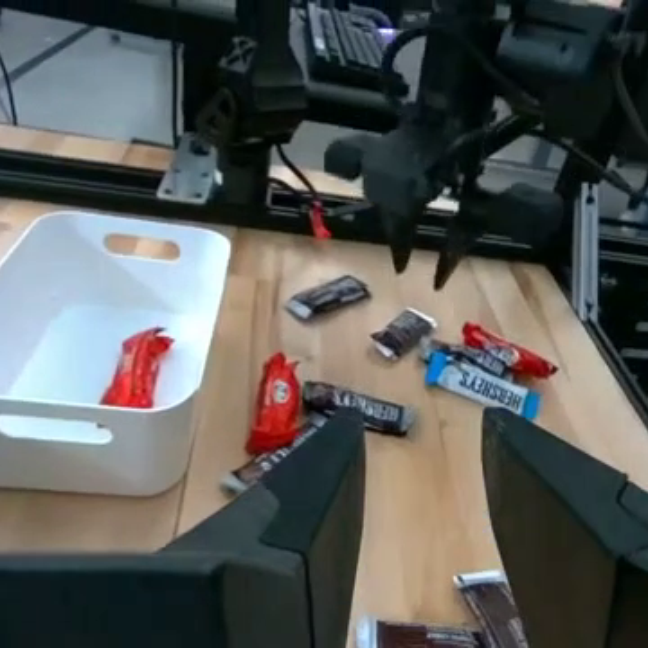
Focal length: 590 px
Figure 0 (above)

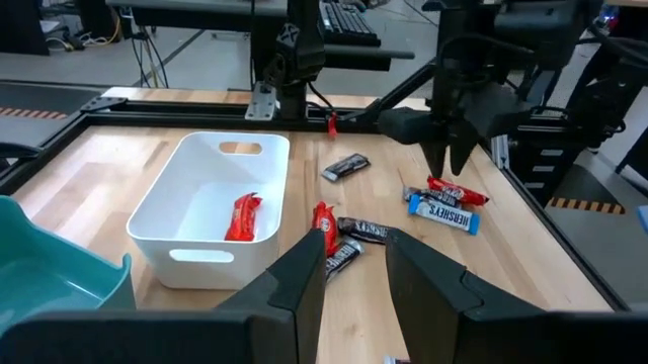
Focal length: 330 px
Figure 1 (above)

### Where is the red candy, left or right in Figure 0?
right

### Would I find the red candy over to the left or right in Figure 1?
right

